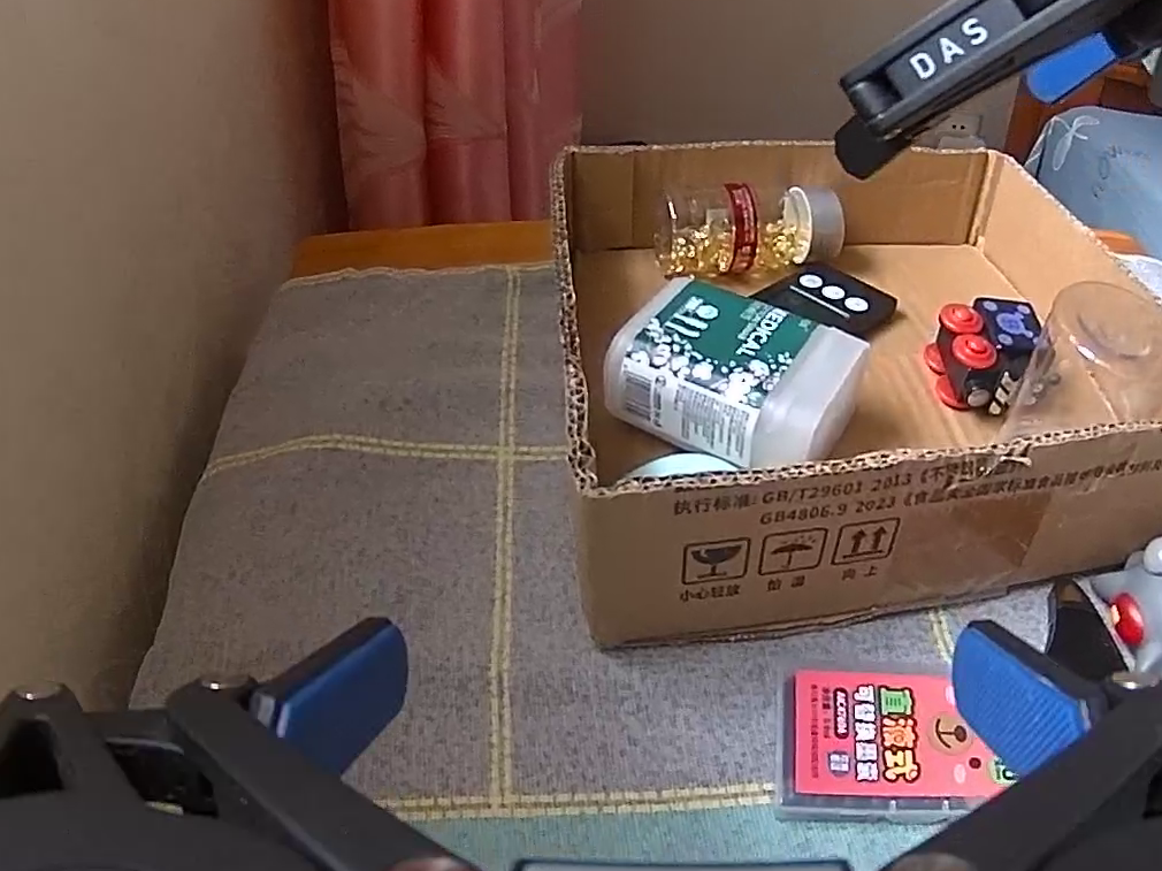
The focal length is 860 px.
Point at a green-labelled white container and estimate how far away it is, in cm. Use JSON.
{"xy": [732, 372], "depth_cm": 29.8}
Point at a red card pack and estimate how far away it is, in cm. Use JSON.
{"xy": [881, 746], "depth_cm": 24.6}
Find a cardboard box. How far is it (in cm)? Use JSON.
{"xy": [922, 527], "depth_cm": 26.3}
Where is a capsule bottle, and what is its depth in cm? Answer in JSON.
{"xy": [749, 222], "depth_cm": 40.8}
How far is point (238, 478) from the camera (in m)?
0.319
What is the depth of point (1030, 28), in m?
0.170
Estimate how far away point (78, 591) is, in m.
0.242
